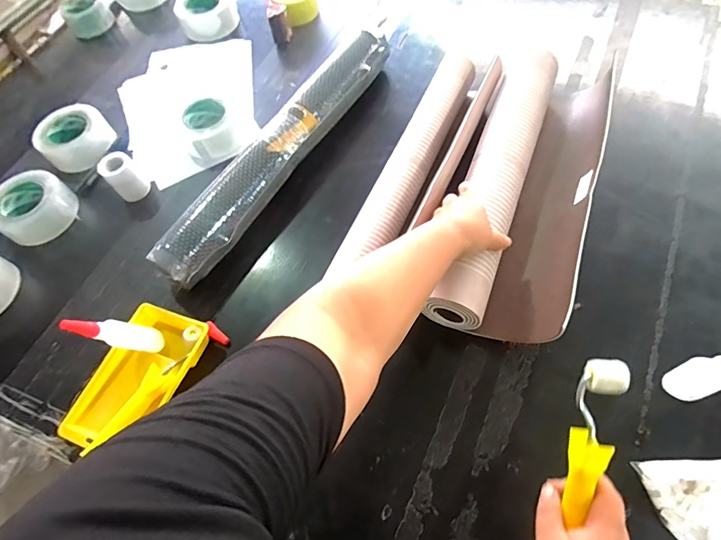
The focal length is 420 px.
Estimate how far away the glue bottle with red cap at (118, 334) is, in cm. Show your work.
Opposite edges: (59, 323), (165, 343)
Real size ≈ 14.4 cm
Apparent size = √((165 − 59)² + (343 − 323)²) = 108 px
Distance = focal length × real size ÷ apparent size = 420 × 14.4 ÷ 108 = 56.0 cm
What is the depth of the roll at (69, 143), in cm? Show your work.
Opposite edges: (99, 111), (50, 164)
Real size ≈ 13.8 cm
Apparent size = √((99 − 50)² + (164 − 111)²) = 72 px
Distance = focal length × real size ÷ apparent size = 420 × 13.8 ÷ 72 = 80.5 cm
